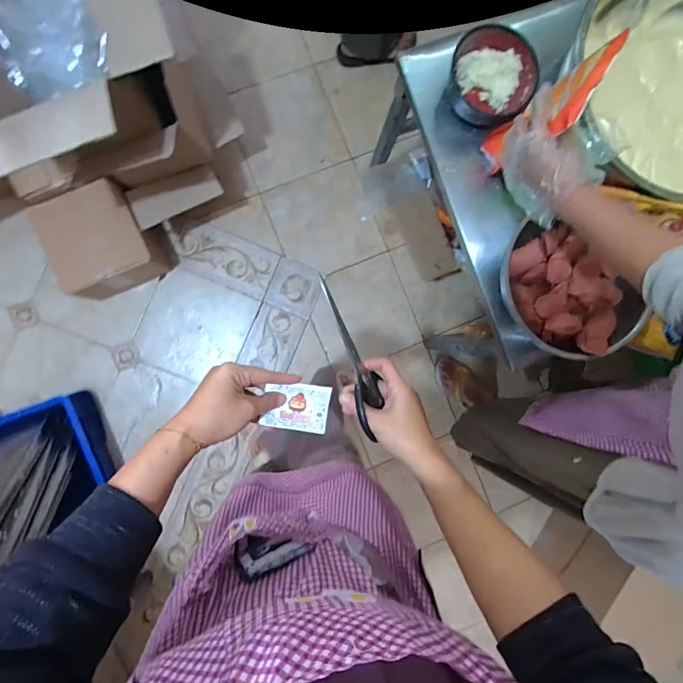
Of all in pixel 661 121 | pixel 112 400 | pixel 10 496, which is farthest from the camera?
pixel 112 400

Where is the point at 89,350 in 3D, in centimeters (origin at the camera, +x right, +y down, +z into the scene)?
(-74.0, 2.6, 119.4)

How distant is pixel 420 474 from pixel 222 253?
3.301ft

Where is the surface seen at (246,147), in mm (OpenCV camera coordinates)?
(-288, -587, 1226)

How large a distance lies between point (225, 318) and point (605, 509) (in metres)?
1.028

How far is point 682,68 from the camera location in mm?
717

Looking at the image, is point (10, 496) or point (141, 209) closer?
point (10, 496)

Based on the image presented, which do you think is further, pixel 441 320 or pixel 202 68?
pixel 441 320

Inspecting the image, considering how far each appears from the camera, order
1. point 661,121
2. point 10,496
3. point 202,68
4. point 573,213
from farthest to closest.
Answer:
point 202,68, point 10,496, point 661,121, point 573,213

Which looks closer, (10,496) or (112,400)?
(10,496)

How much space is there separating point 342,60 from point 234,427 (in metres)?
1.299

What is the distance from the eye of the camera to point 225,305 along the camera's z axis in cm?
123.0

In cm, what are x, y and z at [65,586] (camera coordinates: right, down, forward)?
(-19.5, 17.4, 28.8)

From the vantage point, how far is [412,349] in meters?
1.321

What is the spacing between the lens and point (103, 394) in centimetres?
118.8

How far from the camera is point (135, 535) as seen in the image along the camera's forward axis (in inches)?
12.92

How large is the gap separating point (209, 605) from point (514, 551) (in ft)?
0.979

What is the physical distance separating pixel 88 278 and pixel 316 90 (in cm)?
87.5

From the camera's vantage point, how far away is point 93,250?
3.407 feet

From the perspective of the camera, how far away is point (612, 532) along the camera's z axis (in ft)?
1.803

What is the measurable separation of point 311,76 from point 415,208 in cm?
64.6

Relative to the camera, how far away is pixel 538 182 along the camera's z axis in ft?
1.716

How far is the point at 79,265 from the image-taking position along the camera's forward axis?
3.386 ft
